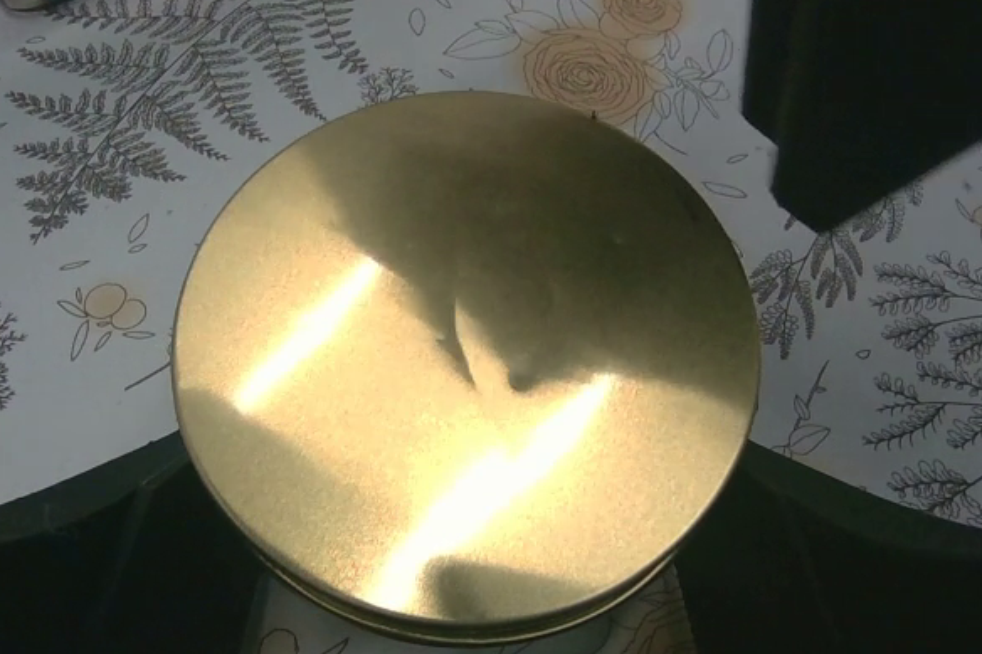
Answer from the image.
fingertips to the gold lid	0.063 meters
